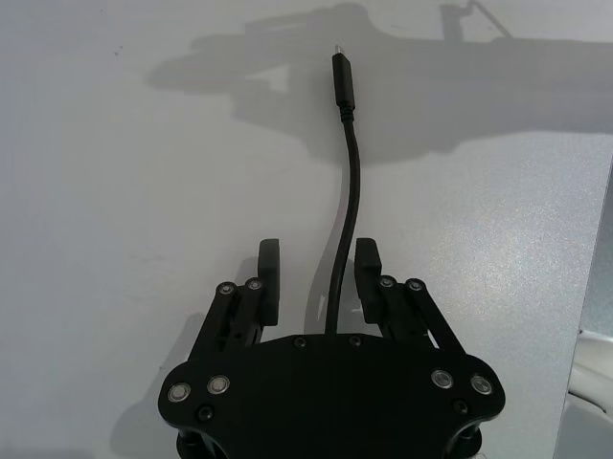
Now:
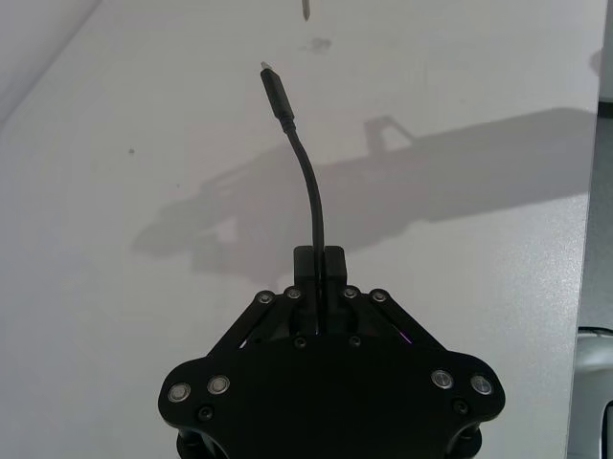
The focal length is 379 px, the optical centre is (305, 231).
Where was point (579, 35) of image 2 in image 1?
out of view
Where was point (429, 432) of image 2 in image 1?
on the gripper
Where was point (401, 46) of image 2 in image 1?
out of view
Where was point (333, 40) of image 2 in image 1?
out of view
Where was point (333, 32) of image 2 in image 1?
out of view
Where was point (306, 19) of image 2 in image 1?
out of view
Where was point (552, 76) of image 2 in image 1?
[598, 28]
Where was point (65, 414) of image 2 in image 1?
out of view
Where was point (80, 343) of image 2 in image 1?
out of view
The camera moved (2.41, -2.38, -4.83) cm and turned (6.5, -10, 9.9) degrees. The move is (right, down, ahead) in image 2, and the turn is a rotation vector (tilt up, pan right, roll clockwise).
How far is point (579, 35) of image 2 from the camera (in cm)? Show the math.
Match in image 1: out of view, so can't triangulate
Depth by eye ≈ 27.2 cm
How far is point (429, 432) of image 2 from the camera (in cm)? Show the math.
Match in image 1: it moves with the camera, so can't triangulate
Depth by eye ≈ 8.9 cm
